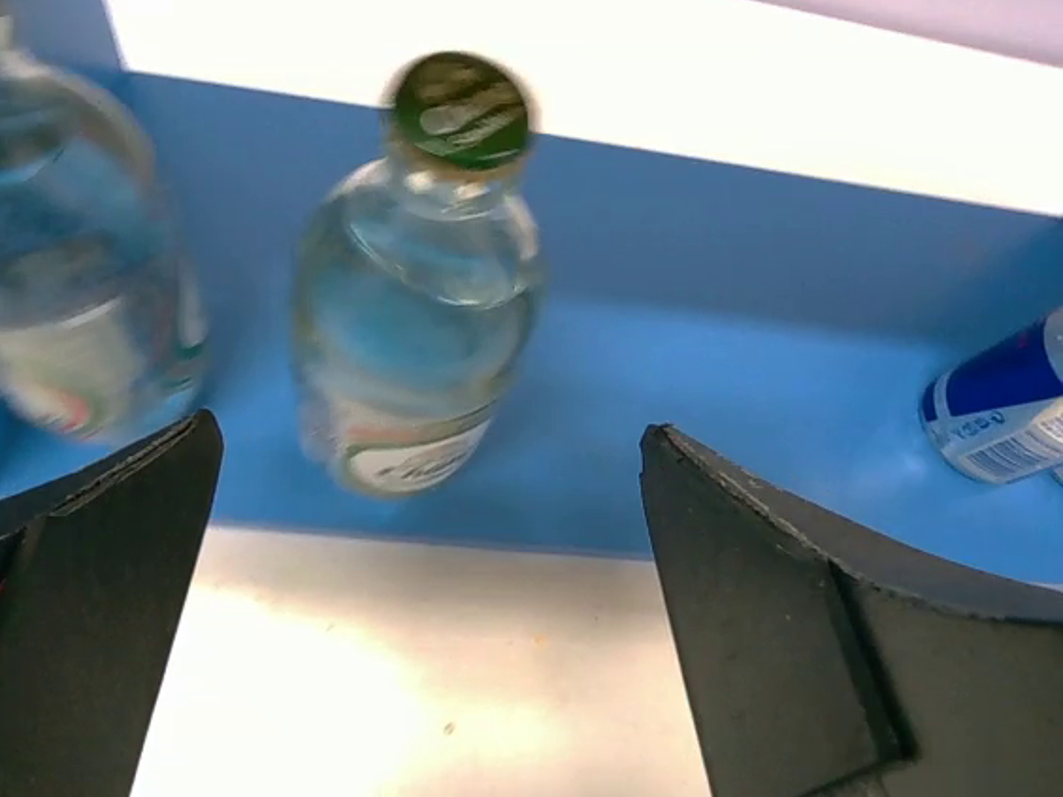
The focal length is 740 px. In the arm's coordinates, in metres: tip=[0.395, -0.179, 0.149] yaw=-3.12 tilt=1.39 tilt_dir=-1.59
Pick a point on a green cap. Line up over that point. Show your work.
Green cap: at (457, 117)
Going straight down, the gripper lands at: (365, 577)
Gap right in the picture ≈ -0.003 m
Gap up in the picture ≈ 0.041 m
Picture right, in the arm's axes = (cos(yaw), sin(yaw)) = (cos(-3.12), sin(-3.12)) = (-1.000, -0.022)
Picture up, in the arm's axes = (-sin(yaw), cos(yaw)) = (0.022, -1.000)
Move = gap right · picture right + gap up · picture up = -0.003 · (-1.000, -0.022) + 0.041 · (0.022, -1.000) = (0.004, -0.041) m
Target = tip + move = (0.395, -0.179) + (0.004, -0.041) = (0.399, -0.220) m
Distance to move = √(0.004² + (-0.041)²) = 0.041 m
Lined up before moving (within 0.02 m)? 0.041 ≥ 0.02, so no
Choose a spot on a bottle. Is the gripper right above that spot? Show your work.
Bottle: at (419, 270)
Going straight down, the gripper lands at: (365, 577)
Gap right in the picture ≈ -0.004 m
Gap up in the picture ≈ 0.033 m
Picture right, in the arm's axes = (cos(yaw), sin(yaw)) = (cos(-3.12), sin(-3.12)) = (-1.000, -0.022)
Picture up, in the arm's axes = (-sin(yaw), cos(yaw)) = (0.022, -1.000)
Move = gap right · picture right + gap up · picture up = -0.004 · (-1.000, -0.022) + 0.033 · (0.022, -1.000) = (0.005, -0.033) m
Target = tip + move = (0.395, -0.179) + (0.005, -0.033) = (0.400, -0.212) m
Distance to move = √(0.005² + (-0.033)²) = 0.033 m
Lined up (within 0.02 m)? 0.033 ≥ 0.02, so no
